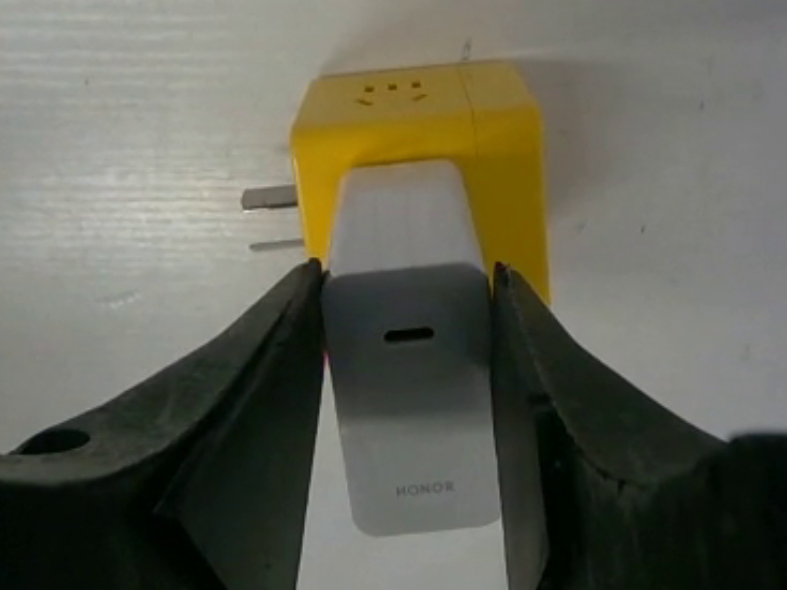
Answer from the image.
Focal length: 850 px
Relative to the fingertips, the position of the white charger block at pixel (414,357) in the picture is lower.
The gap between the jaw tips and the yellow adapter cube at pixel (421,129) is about 0.051 meters.
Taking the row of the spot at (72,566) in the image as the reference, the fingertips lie above it.
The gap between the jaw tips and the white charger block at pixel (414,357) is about 0.013 meters.
